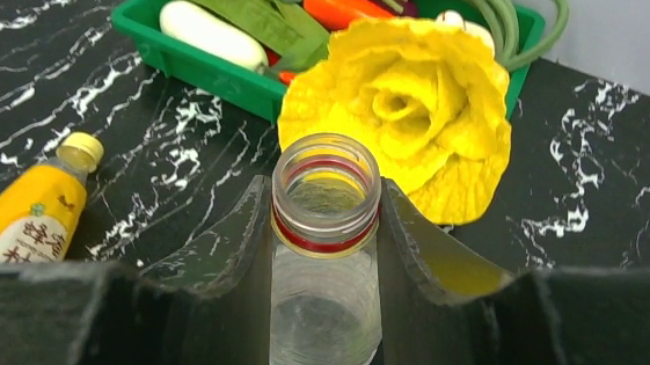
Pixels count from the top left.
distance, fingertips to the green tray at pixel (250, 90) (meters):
0.27
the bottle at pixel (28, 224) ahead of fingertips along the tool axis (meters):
0.06
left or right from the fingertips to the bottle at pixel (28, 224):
left
